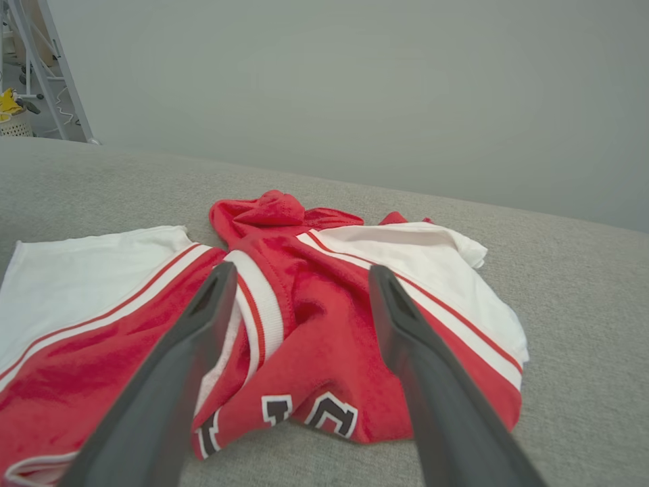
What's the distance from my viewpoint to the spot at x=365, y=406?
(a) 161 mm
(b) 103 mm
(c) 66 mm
(a)
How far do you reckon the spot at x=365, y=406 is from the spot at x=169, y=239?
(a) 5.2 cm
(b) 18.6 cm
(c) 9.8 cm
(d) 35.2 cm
(b)
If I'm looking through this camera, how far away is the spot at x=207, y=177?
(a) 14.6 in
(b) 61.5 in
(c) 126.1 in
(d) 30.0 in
(a)
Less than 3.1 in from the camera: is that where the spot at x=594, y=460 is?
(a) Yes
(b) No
(b)
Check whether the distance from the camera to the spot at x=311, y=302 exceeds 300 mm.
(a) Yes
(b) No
(b)
